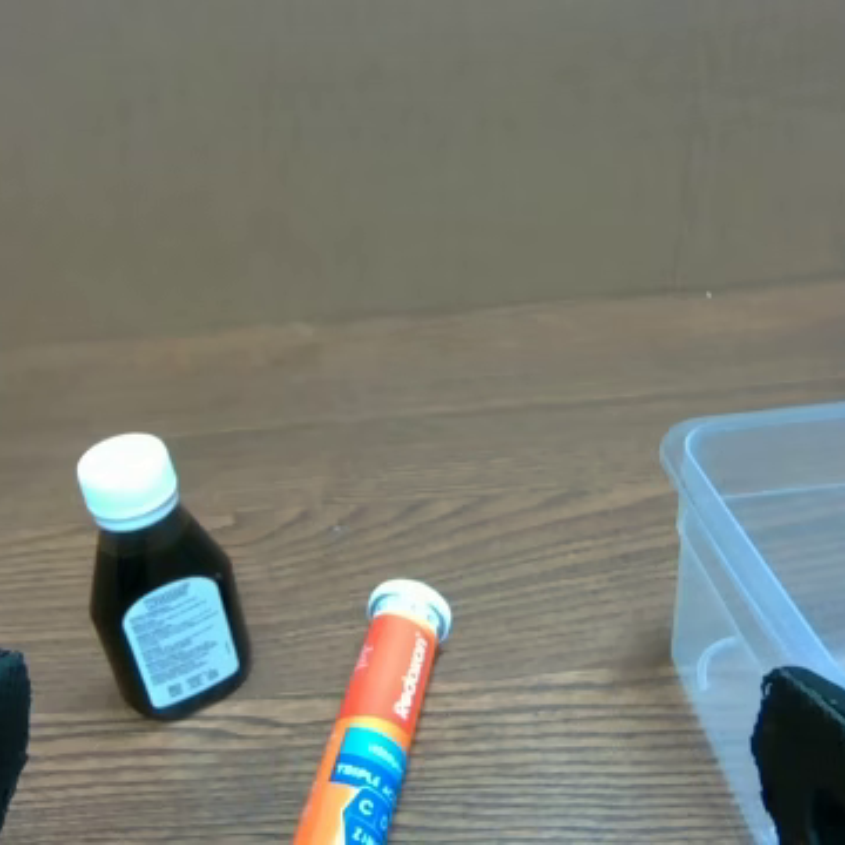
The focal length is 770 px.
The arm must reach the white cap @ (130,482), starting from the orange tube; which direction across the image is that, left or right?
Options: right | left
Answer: left
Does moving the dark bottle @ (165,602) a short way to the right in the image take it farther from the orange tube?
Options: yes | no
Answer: no
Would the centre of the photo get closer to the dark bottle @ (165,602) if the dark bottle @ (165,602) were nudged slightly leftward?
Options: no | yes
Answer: no
